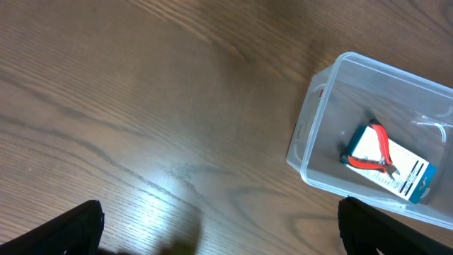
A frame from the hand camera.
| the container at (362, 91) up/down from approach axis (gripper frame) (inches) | down 1.8 |
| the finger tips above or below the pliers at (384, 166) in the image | below |
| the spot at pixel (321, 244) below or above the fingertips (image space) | below |
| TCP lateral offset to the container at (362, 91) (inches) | right 9.4 |
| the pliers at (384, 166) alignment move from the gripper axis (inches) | right 10.3; down 6.0 |
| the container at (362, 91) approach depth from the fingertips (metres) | 0.323 |
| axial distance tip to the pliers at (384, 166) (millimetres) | 245 |
